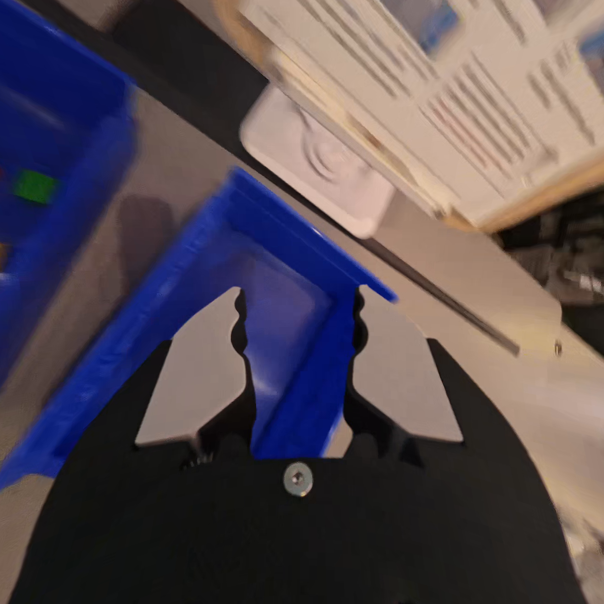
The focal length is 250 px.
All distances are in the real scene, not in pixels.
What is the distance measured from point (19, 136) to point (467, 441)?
1.307ft

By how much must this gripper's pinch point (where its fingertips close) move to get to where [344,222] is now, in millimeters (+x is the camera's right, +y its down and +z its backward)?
(64, -110, -226)

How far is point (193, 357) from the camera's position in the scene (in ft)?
0.276

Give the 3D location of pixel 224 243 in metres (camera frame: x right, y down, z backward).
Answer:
(-0.094, -0.072, -0.308)

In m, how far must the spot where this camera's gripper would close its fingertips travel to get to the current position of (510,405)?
0.608

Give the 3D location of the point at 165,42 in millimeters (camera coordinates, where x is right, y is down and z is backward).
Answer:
(-155, -295, -289)

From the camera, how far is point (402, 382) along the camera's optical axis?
0.075m

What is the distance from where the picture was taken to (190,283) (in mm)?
292

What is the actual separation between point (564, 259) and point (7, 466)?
2.892 m

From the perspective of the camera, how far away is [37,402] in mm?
238

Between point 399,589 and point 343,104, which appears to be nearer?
point 399,589

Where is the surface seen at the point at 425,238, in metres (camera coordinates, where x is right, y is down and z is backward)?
(0.215, -0.109, -0.440)

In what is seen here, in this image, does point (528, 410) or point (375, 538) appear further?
point (528, 410)

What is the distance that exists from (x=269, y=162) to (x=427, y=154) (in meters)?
0.192

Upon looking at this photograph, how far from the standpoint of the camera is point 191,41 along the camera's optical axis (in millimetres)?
299

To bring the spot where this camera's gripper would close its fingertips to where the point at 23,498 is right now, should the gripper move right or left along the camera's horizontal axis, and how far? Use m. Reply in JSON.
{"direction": "left", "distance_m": 0.255}

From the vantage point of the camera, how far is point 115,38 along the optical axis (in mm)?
270

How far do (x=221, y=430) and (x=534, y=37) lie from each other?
0.906ft

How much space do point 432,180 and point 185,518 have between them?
29.0 centimetres

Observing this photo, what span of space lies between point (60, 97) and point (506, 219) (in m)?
0.440

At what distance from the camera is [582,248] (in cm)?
205.5

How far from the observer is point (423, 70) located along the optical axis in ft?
0.599

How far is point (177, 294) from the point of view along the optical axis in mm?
287

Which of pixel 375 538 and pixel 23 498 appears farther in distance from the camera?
pixel 23 498

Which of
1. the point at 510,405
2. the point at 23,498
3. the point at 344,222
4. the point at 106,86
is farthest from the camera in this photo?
the point at 510,405

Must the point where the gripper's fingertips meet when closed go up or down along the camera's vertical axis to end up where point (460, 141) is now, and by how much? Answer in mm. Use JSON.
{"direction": "up", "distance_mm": 129}

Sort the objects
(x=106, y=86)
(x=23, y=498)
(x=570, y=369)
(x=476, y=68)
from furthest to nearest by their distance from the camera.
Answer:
(x=570, y=369) → (x=23, y=498) → (x=106, y=86) → (x=476, y=68)
